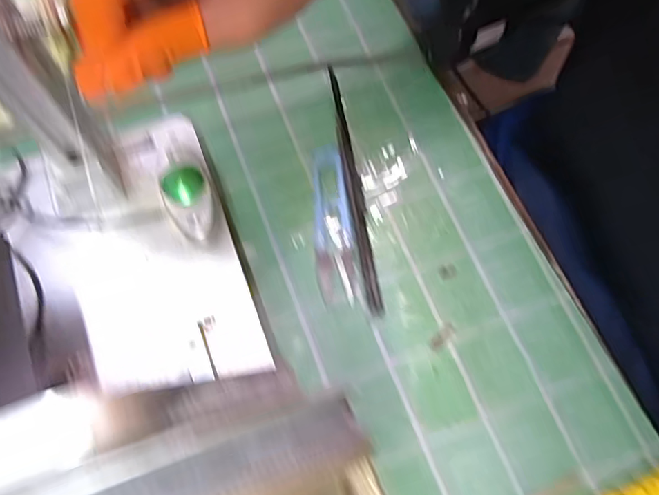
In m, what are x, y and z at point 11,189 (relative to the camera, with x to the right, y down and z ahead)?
(-0.193, -0.035, 0.314)

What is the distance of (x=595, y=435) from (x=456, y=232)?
142mm

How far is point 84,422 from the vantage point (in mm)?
96

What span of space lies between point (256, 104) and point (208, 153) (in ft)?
0.17

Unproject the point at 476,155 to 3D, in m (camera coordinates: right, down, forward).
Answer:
(0.102, -0.063, 0.359)

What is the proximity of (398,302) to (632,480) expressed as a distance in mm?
159

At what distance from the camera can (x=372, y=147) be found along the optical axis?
1.157ft

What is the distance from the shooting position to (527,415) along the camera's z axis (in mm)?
298

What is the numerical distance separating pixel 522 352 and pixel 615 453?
0.07m

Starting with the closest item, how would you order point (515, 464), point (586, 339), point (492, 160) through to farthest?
1. point (515, 464)
2. point (586, 339)
3. point (492, 160)

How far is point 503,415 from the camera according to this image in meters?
0.30

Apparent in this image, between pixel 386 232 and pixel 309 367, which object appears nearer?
pixel 309 367

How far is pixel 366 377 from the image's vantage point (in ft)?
0.99

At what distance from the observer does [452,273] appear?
0.33 m

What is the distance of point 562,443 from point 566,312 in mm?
78

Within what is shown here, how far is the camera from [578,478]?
0.28 metres

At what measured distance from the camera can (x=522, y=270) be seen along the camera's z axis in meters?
0.33

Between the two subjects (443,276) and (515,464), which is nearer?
(515,464)

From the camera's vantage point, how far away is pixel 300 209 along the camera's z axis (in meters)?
0.34

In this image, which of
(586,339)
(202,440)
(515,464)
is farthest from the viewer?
(586,339)

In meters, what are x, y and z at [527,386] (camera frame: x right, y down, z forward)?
(0.117, 0.082, 0.305)

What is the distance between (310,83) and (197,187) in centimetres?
12.5
